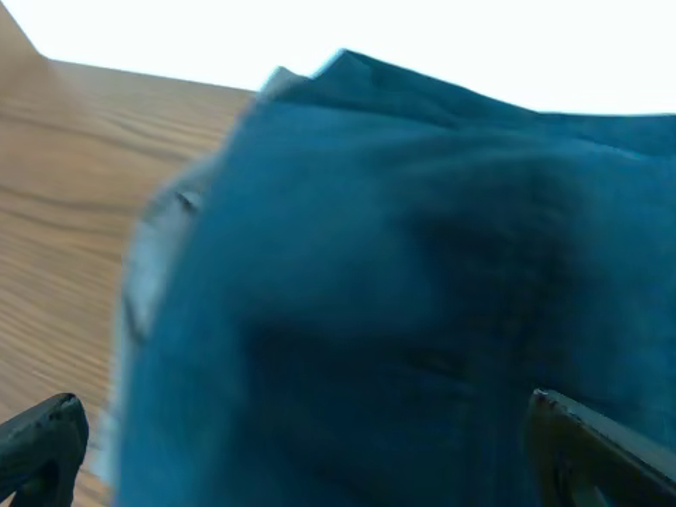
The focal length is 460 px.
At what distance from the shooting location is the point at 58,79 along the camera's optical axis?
379 millimetres

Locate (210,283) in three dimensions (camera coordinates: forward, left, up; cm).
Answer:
(21.4, 6.1, -1.4)

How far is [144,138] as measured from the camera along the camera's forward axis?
33.0cm

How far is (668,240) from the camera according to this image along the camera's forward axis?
7.78 inches

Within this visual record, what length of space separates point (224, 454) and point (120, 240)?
16.4cm

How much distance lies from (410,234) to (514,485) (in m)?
0.105

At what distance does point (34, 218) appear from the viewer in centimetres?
30.1

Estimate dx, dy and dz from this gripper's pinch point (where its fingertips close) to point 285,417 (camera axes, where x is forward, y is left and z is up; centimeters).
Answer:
(9.3, 1.4, -3.4)

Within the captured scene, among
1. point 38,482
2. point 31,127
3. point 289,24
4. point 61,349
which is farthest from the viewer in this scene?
point 31,127

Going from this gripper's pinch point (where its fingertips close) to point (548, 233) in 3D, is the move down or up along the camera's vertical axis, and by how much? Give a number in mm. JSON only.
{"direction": "up", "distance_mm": 42}

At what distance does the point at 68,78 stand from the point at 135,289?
25.5 cm

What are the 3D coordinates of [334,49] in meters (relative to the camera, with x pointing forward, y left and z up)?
(0.284, 0.003, 0.127)

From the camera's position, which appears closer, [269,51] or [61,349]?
[61,349]

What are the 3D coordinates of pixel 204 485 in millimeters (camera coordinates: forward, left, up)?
(185, 55, -96)

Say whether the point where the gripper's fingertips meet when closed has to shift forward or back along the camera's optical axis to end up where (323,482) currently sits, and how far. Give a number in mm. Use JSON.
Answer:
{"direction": "forward", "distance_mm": 84}

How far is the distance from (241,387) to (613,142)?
0.683 ft

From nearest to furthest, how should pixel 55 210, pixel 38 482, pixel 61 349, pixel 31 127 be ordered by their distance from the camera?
pixel 38 482 < pixel 61 349 < pixel 55 210 < pixel 31 127

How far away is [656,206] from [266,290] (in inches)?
6.73

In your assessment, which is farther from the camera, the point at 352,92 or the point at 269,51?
the point at 269,51

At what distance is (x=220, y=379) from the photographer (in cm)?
19.9

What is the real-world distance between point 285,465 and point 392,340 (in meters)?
0.067

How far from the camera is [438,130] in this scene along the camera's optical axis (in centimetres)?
22.5

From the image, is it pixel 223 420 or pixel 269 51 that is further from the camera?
pixel 269 51

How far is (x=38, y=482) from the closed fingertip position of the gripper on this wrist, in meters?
0.049

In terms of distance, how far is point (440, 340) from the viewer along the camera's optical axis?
0.194 meters

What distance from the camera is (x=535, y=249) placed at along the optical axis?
0.197 metres

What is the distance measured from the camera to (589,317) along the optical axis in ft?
0.633
